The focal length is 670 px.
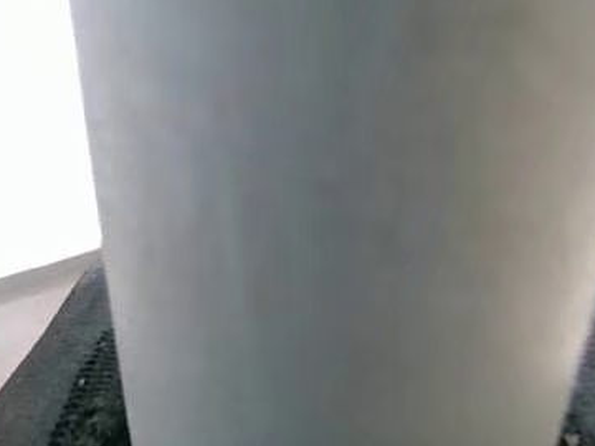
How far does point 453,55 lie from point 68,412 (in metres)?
0.046

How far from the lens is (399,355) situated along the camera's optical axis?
5.9cm

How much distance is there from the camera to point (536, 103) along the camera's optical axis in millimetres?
51

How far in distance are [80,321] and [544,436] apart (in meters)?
0.048

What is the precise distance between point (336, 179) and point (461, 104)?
1.1cm

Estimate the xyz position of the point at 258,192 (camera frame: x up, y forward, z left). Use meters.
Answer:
(0.002, 0.053, 0.003)

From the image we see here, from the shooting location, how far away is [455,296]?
57mm

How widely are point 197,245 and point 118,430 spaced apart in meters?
0.019

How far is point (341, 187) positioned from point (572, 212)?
21mm

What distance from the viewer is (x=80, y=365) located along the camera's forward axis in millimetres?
66

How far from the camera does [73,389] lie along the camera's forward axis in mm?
63

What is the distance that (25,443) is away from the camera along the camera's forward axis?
0.058 meters

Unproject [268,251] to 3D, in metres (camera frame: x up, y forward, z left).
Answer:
(-0.002, 0.055, 0.002)

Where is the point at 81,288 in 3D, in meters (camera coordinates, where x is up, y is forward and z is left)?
(-0.008, 0.080, 0.026)

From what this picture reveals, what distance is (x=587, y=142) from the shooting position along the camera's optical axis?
0.180 feet

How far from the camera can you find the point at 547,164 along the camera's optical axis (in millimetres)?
54

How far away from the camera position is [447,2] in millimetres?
46
